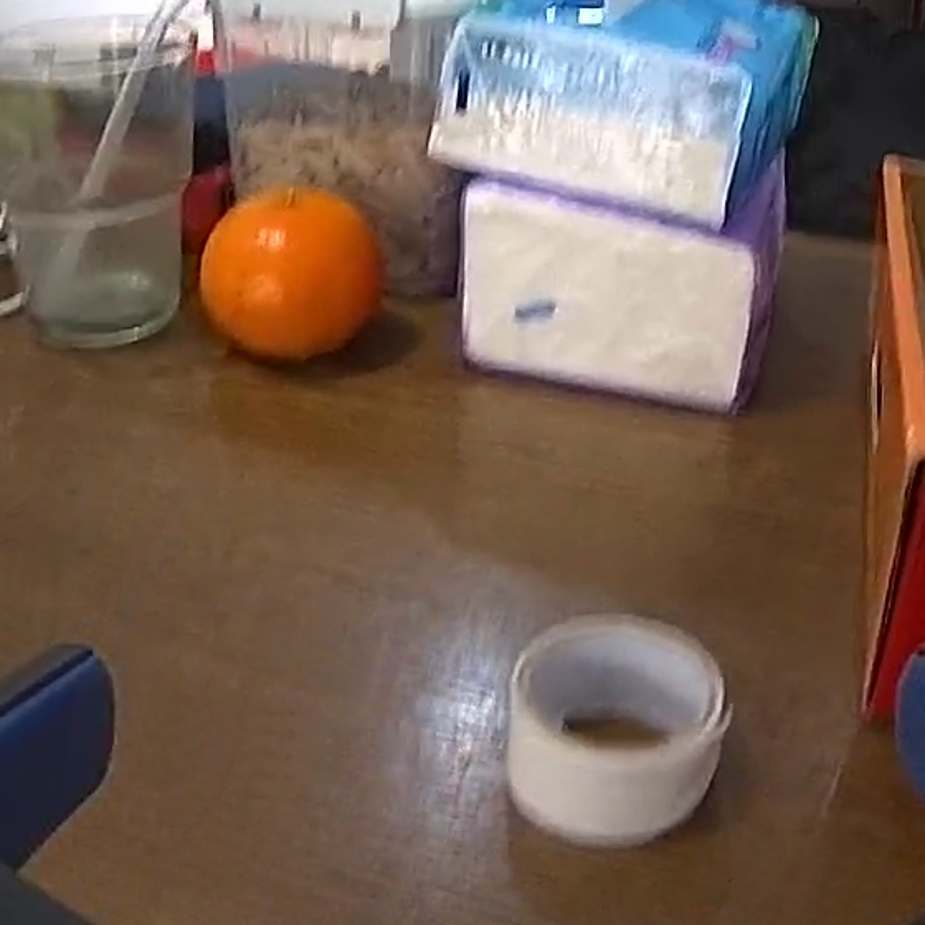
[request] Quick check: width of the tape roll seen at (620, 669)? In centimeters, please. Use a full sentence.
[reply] The breadth of the tape roll seen at (620, 669) is about 4.4 centimeters.
